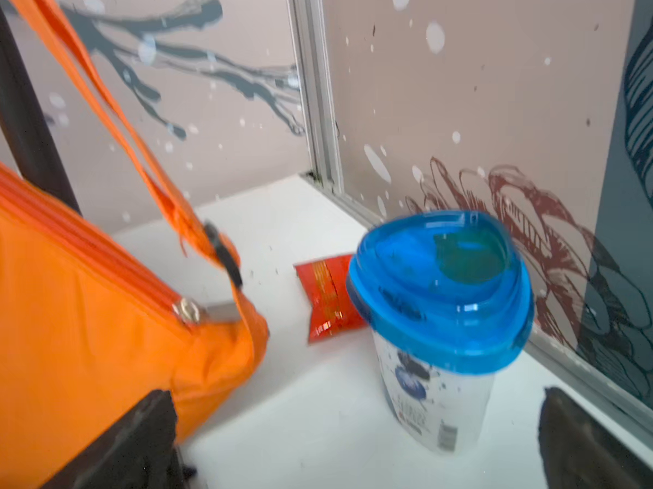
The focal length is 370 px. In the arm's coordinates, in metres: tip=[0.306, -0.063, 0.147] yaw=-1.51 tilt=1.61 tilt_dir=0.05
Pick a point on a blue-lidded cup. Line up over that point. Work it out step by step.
Blue-lidded cup: at (441, 293)
Spot straight below the gripper: below the picture
Gap right in the picture ~ 0.039 m
Gap up in the picture ~ 0.081 m
Picture right, in the arm's axes = (cos(yaw), sin(yaw)) = (cos(-1.51), sin(-1.51)) = (0.061, -0.998)
Picture up, in the arm's axes = (-sin(yaw), cos(yaw)) = (0.998, 0.061)
Move = gap right * picture right + gap up * picture up = 0.039 * (0.061, -0.998) + 0.081 * (0.998, 0.061) = (0.083, -0.034) m
Target = tip + move = (0.306, -0.063) + (0.083, -0.034) = (0.389, -0.097) m
Distance to move = sqrt(0.083**2 + (-0.034)**2) = 0.090 m
Lined up to begin with (within 0.02 m)? 0.090 >= 0.02, so no
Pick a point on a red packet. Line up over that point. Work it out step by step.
Red packet: at (328, 293)
Spot straight below the gripper: below the picture
Gap right in the picture ~ -0.034 m
Gap up in the picture ~ 0.183 m
Picture right, in the arm's axes = (cos(yaw), sin(yaw)) = (cos(-1.51), sin(-1.51)) = (0.061, -0.998)
Picture up, in the arm's axes = (-sin(yaw), cos(yaw)) = (0.998, 0.061)
Move = gap right * picture right + gap up * picture up = -0.034 * (0.061, -0.998) + 0.183 * (0.998, 0.061) = (0.181, 0.045) m
Target = tip + move = (0.306, -0.063) + (0.181, 0.045) = (0.487, -0.018) m
Distance to move = sqrt(0.181**2 + 0.045**2) = 0.187 m
Lined up to begin with (within 0.02 m)? 0.187 >= 0.02, so no
